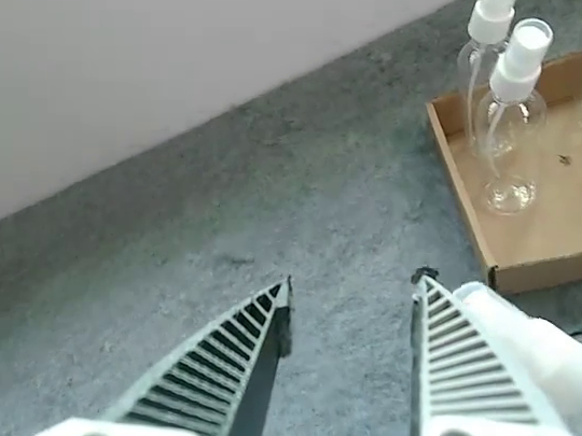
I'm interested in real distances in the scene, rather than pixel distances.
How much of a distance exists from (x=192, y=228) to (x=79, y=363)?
5.63 inches

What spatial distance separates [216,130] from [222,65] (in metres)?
0.066

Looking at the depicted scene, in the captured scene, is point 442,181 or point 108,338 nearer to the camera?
point 442,181

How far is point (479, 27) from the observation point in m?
0.285

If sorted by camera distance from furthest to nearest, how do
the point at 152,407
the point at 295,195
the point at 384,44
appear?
the point at 384,44, the point at 295,195, the point at 152,407

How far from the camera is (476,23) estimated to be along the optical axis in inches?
11.22

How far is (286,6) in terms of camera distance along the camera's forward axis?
1.489 ft

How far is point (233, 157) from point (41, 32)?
0.628 feet

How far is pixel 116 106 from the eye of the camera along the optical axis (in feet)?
1.596

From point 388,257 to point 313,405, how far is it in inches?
4.56

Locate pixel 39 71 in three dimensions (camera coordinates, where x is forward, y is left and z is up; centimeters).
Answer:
(44.2, 22.5, 13.1)

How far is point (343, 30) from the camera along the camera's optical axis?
0.484 m

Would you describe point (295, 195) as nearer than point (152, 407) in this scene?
No

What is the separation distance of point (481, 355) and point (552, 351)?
0.048 m

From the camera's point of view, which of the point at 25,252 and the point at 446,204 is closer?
the point at 446,204

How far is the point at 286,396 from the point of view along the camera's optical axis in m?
0.328

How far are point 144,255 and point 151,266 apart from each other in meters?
0.016

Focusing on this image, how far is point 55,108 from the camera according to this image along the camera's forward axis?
1.551 ft

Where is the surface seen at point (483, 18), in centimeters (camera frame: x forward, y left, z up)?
(27.9, -11.1, 11.5)

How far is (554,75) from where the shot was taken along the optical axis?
0.357 meters

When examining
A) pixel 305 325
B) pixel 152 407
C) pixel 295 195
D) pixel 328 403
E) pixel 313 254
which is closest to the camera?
pixel 152 407

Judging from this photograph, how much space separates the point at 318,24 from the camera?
47.4 centimetres

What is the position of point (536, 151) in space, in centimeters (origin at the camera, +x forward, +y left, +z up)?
(35.8, -18.2, 5.0)
